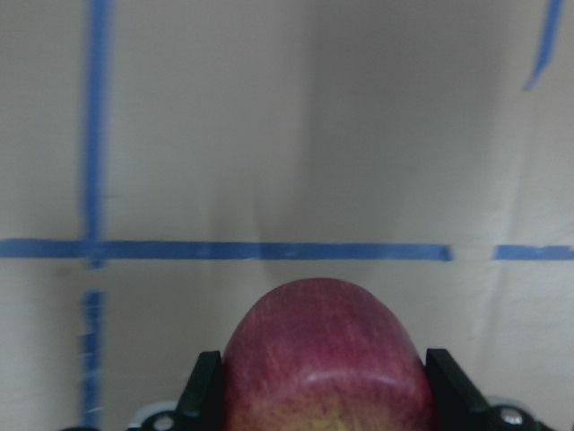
[request] Quick check: how far is the surface at <367, 389> from the surface at <359, 347> (cm)? Round it.
[reply] 1 cm.
[request] what depth is the surface at <359, 347> at
1: 34 cm
2: 13 cm
3: 21 cm
[reply] 2
[request] Now determine: the surface at <488, 57> or the surface at <119, 159>, which is farther from the camera?
1: the surface at <119, 159>
2: the surface at <488, 57>
[reply] 2
[request] What's the distance from my viewpoint to the surface at <367, 389>?
1: 12 cm
2: 8 cm
[reply] 1
[request] From the camera, how far is the surface at <486, 141>?
1: 25 cm
2: 13 cm
3: 7 cm
4: 4 cm
[reply] 1
[request] is the surface at <429, 343> closer than 14 cm to the camera
1: No
2: Yes
[reply] 1
